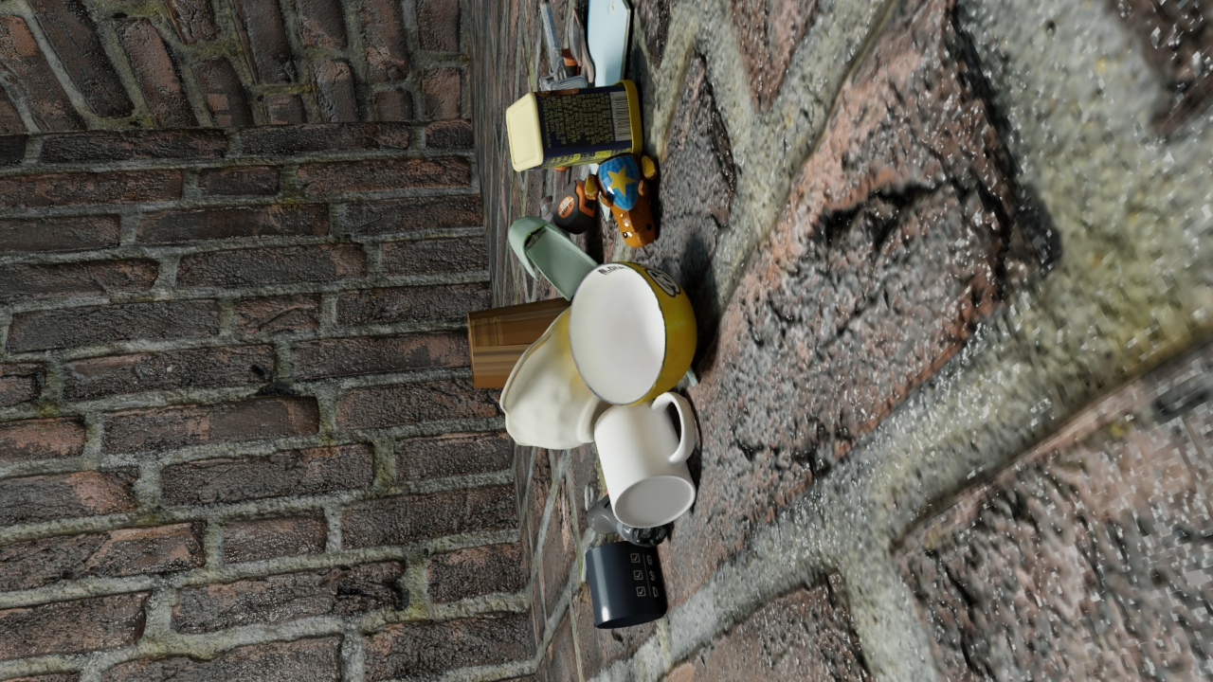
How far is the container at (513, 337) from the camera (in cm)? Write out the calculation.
Edges: (468, 314), (559, 314)
True span across the view ≈ 12.2 cm
Span in pixels = 559 - 468 = 91 px
Focal length ≈ 870 px
Distance from the camera = focal length * true span / span in pixels = 870 * 12.2 / 91 = 116.6 cm
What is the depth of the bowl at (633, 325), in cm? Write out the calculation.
Edges: (628, 262), (628, 405)
True span across the view ≈ 11.8 cm
Span in pixels = 405 - 262 = 143 px
Distance from the camera = focal length * true span / span in pixels = 870 * 11.8 / 143 = 71.8 cm
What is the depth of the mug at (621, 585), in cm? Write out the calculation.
Edges: (618, 542), (632, 626)
True span across the view ≈ 9.3 cm
Span in pixels = sqrt((632 - 618)^2 + (626 - 542)^2) = 85 px
Distance from the camera = focal length * true span / span in pixels = 870 * 9.3 / 85 = 95.2 cm
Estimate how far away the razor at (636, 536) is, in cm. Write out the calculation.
Edges: (589, 507), (660, 543)
True span across the view ≈ 8.3 cm
Span in pixels = sqrt((660 - 589)^2 + (543 - 507)^2) = 80 px
Distance from the camera = focal length * true span / span in pixels = 870 * 8.3 / 80 = 90.3 cm
